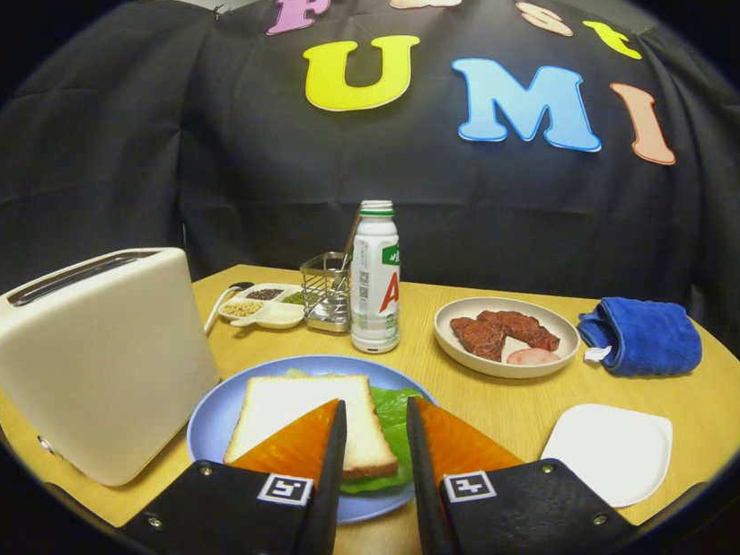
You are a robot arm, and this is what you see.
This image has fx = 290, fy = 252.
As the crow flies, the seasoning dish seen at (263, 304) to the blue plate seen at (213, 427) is 29.2 cm.
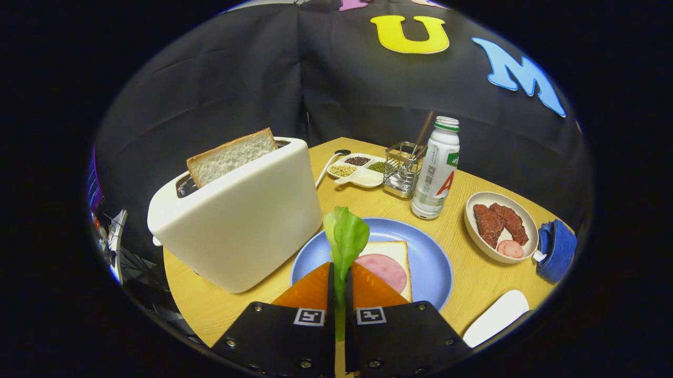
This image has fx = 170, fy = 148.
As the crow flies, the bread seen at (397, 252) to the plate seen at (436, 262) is 6.7 cm.
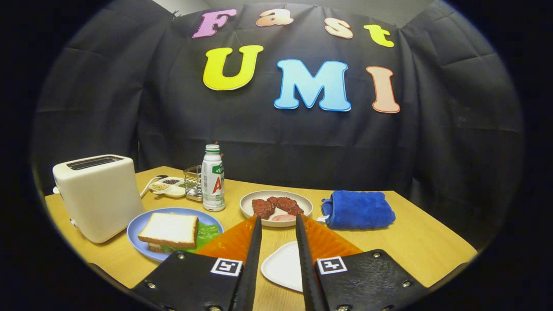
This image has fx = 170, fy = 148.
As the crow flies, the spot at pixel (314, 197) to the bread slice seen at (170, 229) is 49.1 cm.
